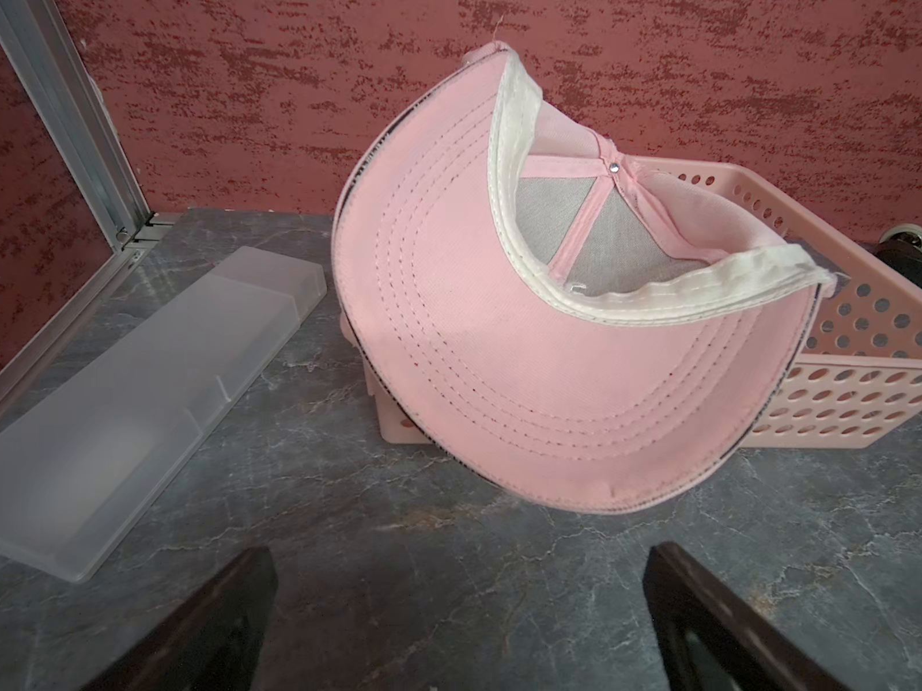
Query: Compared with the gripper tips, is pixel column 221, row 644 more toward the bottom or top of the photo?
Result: Bottom.
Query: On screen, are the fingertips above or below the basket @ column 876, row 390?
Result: Below.
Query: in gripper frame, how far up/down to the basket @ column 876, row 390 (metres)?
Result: Down: 0.03 m.
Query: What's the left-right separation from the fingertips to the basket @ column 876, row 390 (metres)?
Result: Right: 0.23 m.
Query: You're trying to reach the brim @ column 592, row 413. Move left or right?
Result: Right.
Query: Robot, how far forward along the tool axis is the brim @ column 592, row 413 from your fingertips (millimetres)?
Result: 53 mm.
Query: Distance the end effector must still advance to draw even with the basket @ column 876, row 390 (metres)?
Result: 0.12 m.
